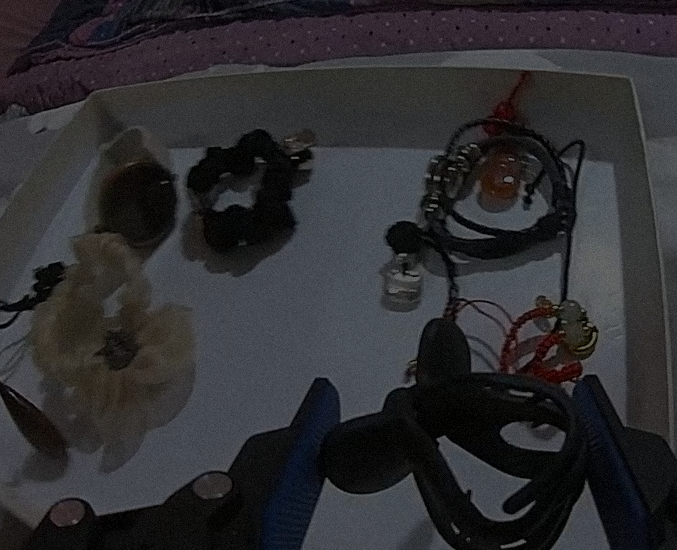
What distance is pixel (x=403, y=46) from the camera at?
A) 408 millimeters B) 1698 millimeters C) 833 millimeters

C

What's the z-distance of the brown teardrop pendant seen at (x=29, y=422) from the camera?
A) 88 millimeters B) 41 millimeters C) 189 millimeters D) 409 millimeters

C

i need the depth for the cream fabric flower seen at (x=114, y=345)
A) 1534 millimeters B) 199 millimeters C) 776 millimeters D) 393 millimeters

B

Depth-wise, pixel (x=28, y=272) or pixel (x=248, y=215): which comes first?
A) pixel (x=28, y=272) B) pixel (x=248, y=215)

B

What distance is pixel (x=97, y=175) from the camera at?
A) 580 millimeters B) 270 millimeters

B

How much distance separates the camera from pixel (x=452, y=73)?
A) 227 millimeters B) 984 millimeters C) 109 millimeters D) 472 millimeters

A

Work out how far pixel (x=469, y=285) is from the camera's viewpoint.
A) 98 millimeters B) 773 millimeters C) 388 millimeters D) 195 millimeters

D

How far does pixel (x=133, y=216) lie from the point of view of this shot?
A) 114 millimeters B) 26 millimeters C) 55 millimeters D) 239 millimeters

D

